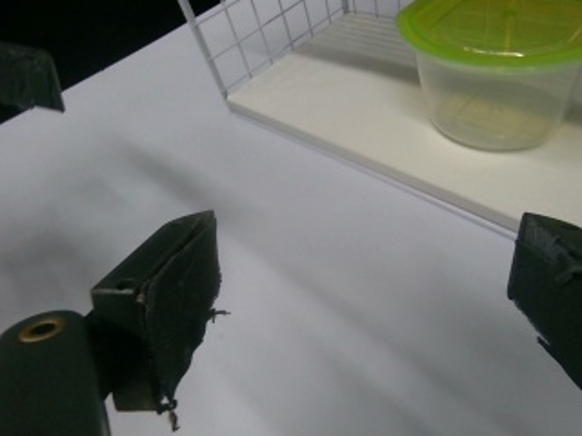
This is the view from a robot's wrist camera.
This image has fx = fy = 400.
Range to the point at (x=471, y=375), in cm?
The point at (x=471, y=375) sits about 15.2 centimetres away.

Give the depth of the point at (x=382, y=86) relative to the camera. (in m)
0.275 metres.

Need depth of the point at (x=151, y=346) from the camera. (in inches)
The depth is 2.7 inches.

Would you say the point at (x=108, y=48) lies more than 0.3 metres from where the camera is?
Yes.

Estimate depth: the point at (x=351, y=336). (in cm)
Looks like 17.7 centimetres.

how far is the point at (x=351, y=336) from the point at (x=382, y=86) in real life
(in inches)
About 7.1 inches.

